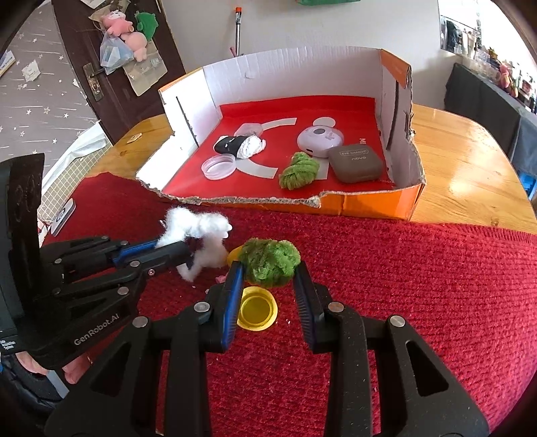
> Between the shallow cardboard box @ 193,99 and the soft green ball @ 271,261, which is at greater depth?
Farther: the shallow cardboard box
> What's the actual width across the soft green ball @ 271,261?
Around 3.2 centimetres, I'd say.
